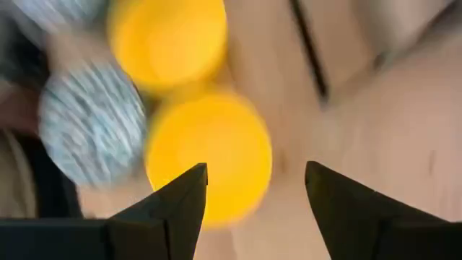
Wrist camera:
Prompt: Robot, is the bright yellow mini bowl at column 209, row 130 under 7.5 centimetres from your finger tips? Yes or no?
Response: no

